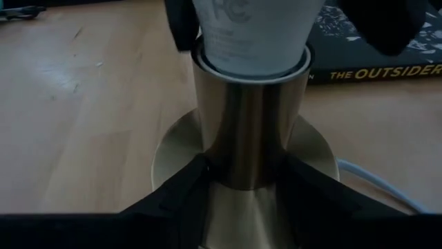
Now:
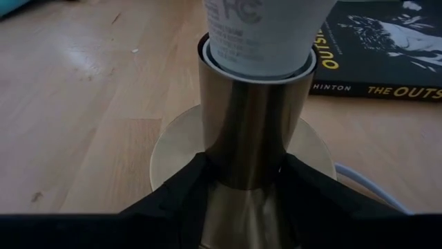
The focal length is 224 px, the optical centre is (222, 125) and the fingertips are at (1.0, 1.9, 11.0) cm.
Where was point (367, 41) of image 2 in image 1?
[326, 28]
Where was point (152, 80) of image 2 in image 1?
[119, 92]
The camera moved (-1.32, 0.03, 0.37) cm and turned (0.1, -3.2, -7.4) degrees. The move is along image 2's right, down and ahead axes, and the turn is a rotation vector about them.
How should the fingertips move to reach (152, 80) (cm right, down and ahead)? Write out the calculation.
Match in image 1: (119, 92)
Lens distortion: small
Without the rotation = (119, 92) rotated by (-0.1, 3.2, 7.4) degrees = (139, 81)
Shift in x = 139 − 152 = -13 px
Pixels from centre = 139 − 222 = -83 px
Depth = (focal length × move right − pixels from centre × move ahead) / shift = (224 × (-1.32) − (-83) × 0.37) / (-13) = (-295.68 − (-30.71)) / (-13) = -264.97 / (-13) = 20.4 cm
Right of the camera = (x − centre x) × depth / focal length = (152 − 222) × 20.4 / 224 = -6.4 cm
Down from the camera = (y − centre y) × depth / focal length = (80 − 125) × 20.4 / 224 = -4.1 cm
Offset = (right, down, depth) − fingertips = (-6.4, -4.1, 20.4) − (1.0, 1.9, 11.0) = (-7.4, -6.0, 9.4) cm
Would closing now pinch that exact spot? no
